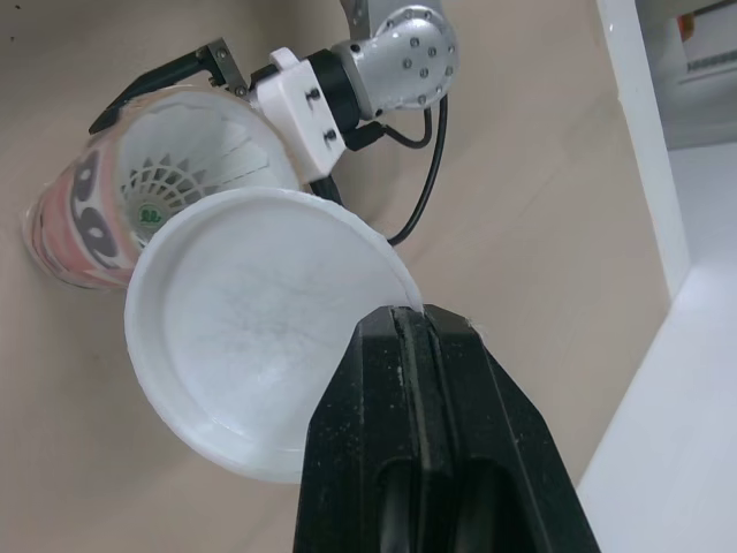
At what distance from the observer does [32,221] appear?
8.55 inches

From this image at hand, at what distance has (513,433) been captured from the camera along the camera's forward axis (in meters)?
0.06

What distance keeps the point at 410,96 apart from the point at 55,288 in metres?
0.21

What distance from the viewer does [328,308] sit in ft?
0.36

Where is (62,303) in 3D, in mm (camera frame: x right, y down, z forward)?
(-160, 14, 234)

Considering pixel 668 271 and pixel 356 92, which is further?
pixel 668 271

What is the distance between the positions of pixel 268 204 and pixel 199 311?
0.03m

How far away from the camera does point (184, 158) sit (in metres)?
0.18

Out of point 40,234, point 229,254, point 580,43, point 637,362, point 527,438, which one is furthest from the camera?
point 637,362

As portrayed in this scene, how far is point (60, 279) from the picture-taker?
0.755 ft

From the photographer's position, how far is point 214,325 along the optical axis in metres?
0.11

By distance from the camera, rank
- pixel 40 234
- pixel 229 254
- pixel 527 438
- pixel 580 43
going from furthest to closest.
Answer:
pixel 580 43, pixel 40 234, pixel 229 254, pixel 527 438

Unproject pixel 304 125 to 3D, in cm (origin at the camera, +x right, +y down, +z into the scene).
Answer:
(-3.1, -7.1, 21.3)

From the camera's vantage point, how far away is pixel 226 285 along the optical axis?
10.8 centimetres

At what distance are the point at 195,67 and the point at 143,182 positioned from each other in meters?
0.07

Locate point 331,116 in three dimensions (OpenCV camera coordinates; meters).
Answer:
(-0.019, -0.079, 0.223)

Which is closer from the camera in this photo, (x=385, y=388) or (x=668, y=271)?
(x=385, y=388)

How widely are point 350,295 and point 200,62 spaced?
16.3 centimetres

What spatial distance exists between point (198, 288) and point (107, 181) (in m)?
0.08

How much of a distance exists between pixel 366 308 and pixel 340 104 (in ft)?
0.53

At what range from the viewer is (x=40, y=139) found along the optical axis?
8.74 inches

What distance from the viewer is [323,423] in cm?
6.3

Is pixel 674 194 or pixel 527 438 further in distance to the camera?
pixel 674 194
